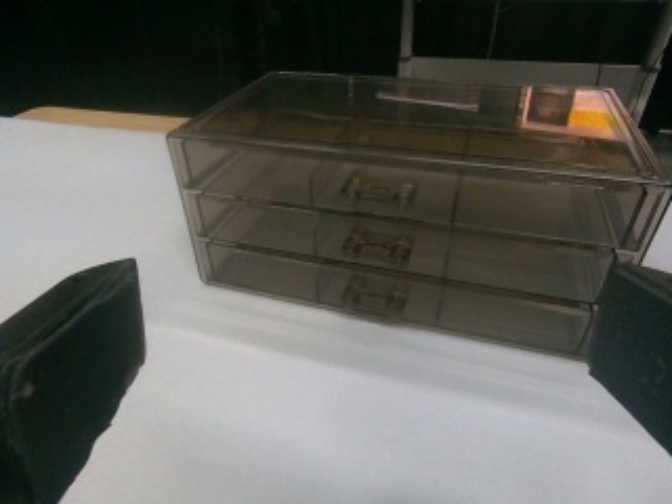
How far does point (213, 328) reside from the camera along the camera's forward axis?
10.52 inches

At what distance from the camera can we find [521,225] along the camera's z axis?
8.33 inches

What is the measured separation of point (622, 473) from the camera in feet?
0.640

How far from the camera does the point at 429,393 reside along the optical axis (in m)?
0.229

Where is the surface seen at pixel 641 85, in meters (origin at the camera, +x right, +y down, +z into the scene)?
(0.934, -0.512, 1.422)

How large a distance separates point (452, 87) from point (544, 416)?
0.203 m

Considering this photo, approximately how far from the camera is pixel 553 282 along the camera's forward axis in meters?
0.222

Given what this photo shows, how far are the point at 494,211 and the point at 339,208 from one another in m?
0.075

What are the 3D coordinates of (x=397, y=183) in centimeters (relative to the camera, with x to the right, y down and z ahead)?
(2.9, -3.3, 21.9)

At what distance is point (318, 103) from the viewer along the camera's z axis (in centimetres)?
32.7

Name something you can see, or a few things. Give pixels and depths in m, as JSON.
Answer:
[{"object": "drawer box", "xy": [418, 206], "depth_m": 0.222}]

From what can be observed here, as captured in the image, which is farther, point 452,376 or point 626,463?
point 452,376

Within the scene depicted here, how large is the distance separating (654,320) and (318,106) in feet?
0.925

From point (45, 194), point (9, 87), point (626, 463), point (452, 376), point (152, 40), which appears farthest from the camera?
point (152, 40)

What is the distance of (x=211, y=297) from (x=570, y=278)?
0.204 metres

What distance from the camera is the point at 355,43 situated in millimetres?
2009

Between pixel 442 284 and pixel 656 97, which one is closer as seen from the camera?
pixel 442 284

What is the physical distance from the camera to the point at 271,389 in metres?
0.232
